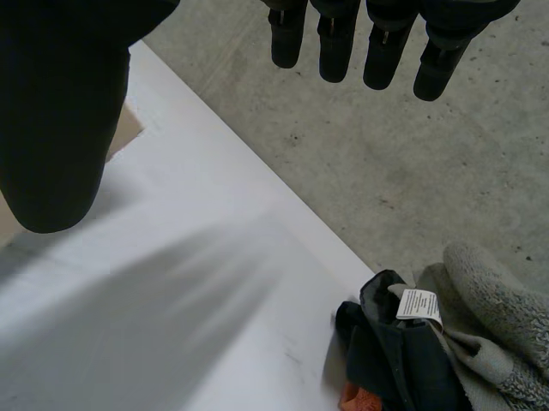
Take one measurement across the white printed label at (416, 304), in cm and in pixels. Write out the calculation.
True size ≈ 3.1 cm
Edges: (400, 302), (438, 309)
Size in the image = √((438 - 400)² + (309 - 302)²) = 39 px
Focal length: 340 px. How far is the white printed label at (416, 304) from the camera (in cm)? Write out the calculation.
Distance = focal length × true size / size in the image = 340 × 3.1 / 39 = 27.0 cm
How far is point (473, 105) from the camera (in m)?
0.55
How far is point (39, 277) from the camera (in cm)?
18.6
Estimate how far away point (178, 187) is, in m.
0.36
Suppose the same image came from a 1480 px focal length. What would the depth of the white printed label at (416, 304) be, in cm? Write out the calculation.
Distance = focal length × true size / size in the image = 1480 × 3.1 / 39 = 117.6 cm
